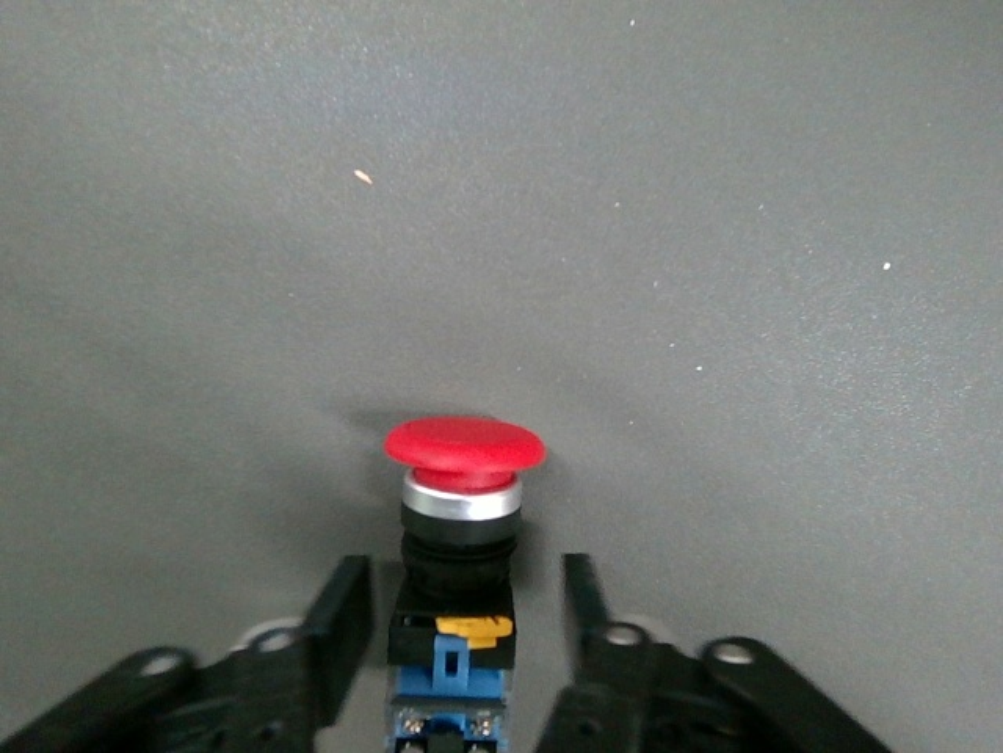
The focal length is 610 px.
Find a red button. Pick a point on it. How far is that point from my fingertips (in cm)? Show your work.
Where the fingertips would meet: at (468, 613), depth ≈ 16.4 cm
Red button: at (458, 454), depth ≈ 13.8 cm
Forward = object depth − fingertip depth = 13.8 − 16.4 = -2.6 cm
Right of the fingertips ≈ -0.1 cm
Down from the fingertips ≈ -4.6 cm
Total distance = √(forward² + right² + down²) = √((-2.6)² + (-0.1)² + (-4.6)²) = 5.3 cm
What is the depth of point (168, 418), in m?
0.165
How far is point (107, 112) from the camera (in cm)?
15.5
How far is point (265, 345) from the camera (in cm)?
16.4
